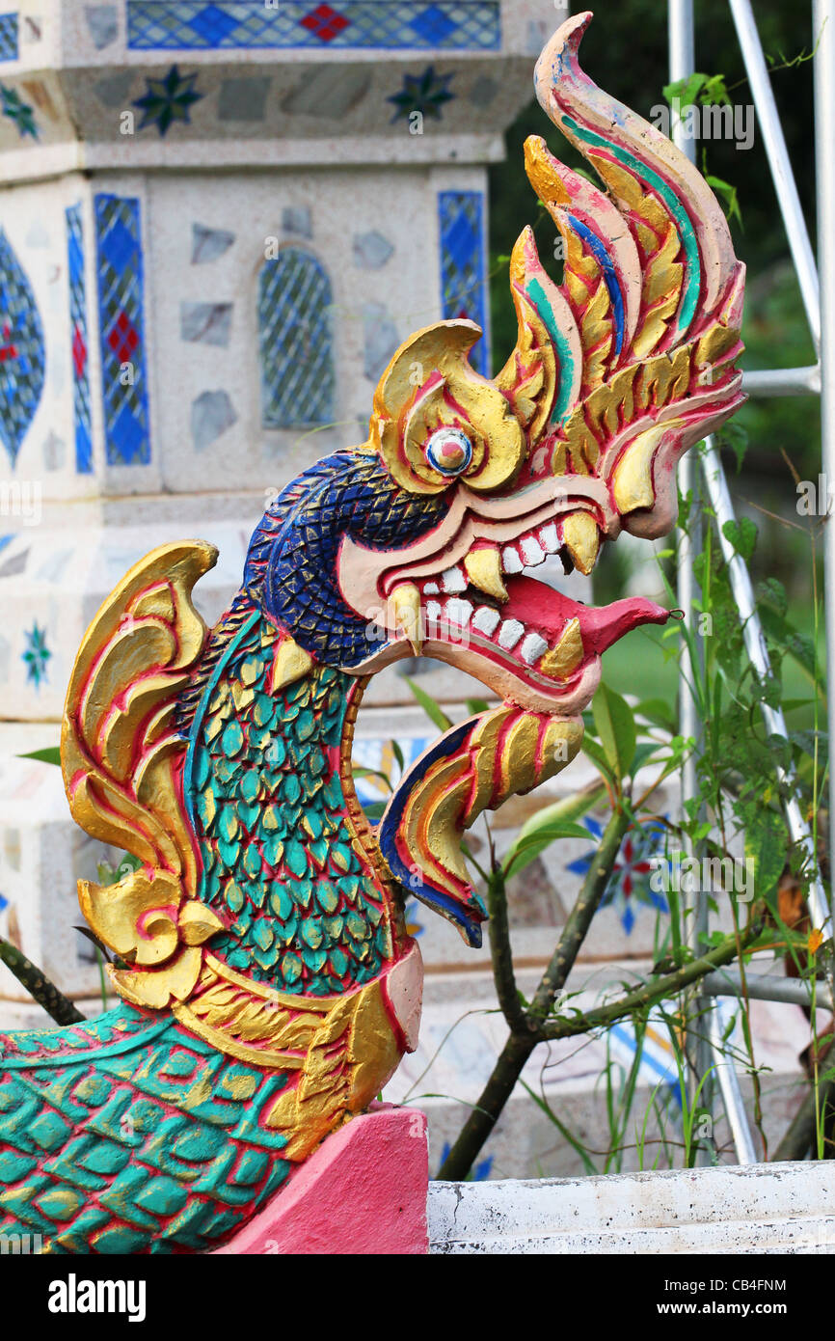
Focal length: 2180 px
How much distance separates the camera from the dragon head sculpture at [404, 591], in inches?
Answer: 68.2 in
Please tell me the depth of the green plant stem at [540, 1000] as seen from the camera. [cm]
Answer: 225.6 cm
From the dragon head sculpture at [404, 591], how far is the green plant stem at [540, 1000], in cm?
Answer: 67.5 cm
